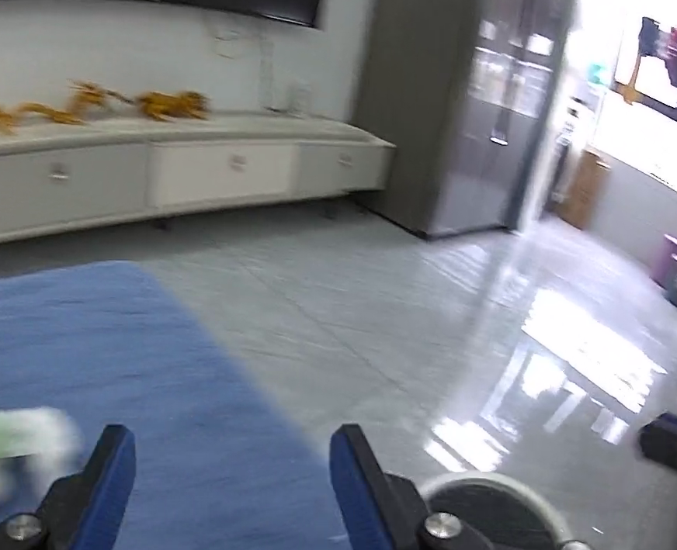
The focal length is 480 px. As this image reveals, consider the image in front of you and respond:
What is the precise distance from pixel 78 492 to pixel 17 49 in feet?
5.146

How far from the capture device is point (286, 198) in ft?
6.216

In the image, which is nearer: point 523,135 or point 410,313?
point 410,313

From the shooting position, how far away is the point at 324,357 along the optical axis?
1.227 m

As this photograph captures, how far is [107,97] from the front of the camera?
135.1cm

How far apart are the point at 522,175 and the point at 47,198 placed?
2.504 metres

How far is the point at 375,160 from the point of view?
2.182 metres

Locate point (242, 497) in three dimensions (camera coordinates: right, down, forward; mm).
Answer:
(-56, 140, 271)

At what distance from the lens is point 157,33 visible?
1.446m

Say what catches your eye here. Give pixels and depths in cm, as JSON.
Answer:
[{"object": "white TV cabinet", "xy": [163, 168], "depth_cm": 142.4}, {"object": "grey fridge", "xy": [466, 60], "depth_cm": 186.5}, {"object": "blue cloth-covered table", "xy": [225, 378], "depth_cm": 36.7}]

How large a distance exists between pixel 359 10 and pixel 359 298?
1450mm

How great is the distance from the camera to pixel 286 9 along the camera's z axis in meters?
1.707

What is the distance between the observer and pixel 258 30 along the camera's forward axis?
174.6cm

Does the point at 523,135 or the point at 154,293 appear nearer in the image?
the point at 154,293

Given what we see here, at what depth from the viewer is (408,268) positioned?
6.321 feet

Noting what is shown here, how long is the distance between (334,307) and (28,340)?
1170 millimetres

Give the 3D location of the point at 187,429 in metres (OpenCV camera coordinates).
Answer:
(-0.103, 0.108, 0.309)
